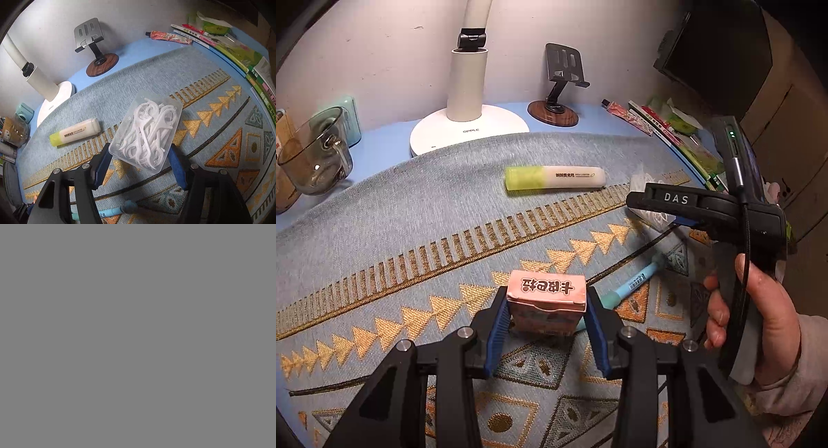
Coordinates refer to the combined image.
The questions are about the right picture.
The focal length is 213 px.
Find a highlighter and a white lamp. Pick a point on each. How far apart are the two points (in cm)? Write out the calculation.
Highlighter: pixel (553, 177), depth ≈ 21.2 cm
White lamp: pixel (467, 113), depth ≈ 23.2 cm
Difference across the image ≈ 15.1 cm
Depth difference = 23.2 − 21.2 = 2.0 cm
Total distance = √(difference across the image² + depth difference²) = √(15.1² + 2.0²) = 15.2 cm
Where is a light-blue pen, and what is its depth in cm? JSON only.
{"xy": [635, 281], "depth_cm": 18.6}
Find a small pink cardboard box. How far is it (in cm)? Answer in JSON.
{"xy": [547, 303], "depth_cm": 10.5}
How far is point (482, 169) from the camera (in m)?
0.20
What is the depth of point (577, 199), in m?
0.23
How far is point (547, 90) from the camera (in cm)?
33.2
